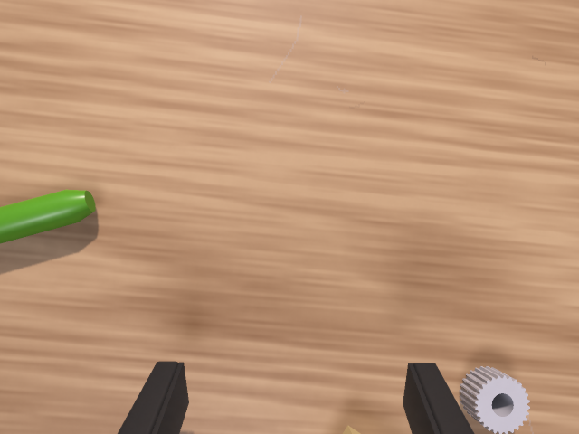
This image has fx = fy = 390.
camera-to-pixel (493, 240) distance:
0.167 metres
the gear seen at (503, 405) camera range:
0.155 metres
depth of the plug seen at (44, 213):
0.142 metres
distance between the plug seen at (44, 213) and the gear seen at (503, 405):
0.190 metres
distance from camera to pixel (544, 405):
0.163 metres
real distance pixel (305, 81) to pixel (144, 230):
0.091 metres
